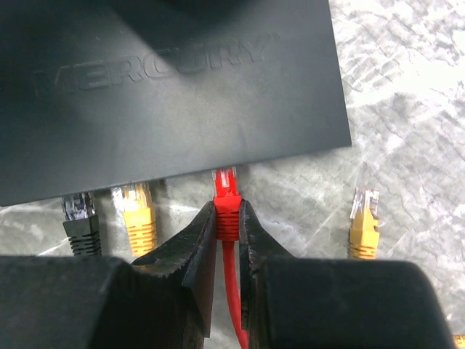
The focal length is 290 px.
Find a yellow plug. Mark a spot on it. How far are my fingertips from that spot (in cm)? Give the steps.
Where the fingertips would meet: at (227, 208), depth: about 14.9 cm
Yellow plug: at (139, 211), depth: about 13.5 cm
Forward = object depth - fingertip depth = 13.5 - 14.9 = -1.4 cm
Right of the fingertips: about -4.1 cm
Down from the fingertips: about 0.0 cm
Distance = sqrt(forward^2 + right^2 + down^2) = sqrt((-1.4)^2 + (-4.1)^2 + 0.0^2) = 4.3 cm
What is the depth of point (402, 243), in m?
0.157
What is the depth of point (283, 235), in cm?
15.5
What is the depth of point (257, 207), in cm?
15.4
